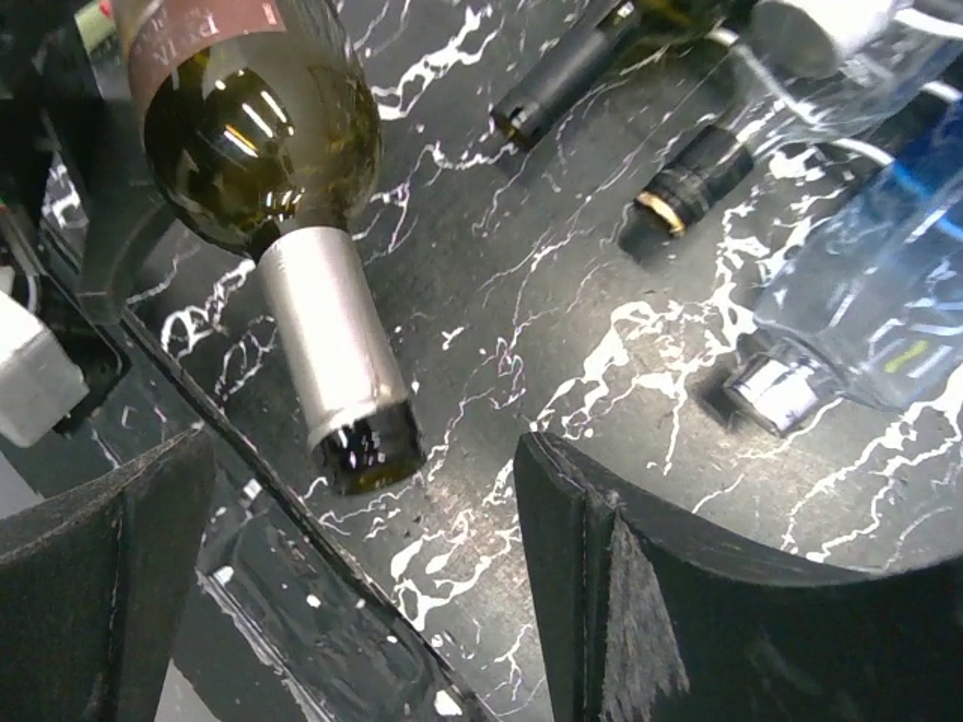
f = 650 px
Turn the image a quarter turn anticlockwise: which of the blue bottle at <906, 282> or the wine bottle at <255, 104> is then nearer the left-hand edge?
Answer:
The wine bottle
To guard the blue bottle at <906, 282> against a sideways collision with the wine bottle at <255, 104>, on which side of the blue bottle at <906, 282> should a bumper go, left or right?
Answer:
Left
To slide the wine bottle at <255, 104> horizontally in the image until it touches the blue bottle at <906, 282>, which way does the wine bottle at <255, 104> move, left or right?
Answer:
Right
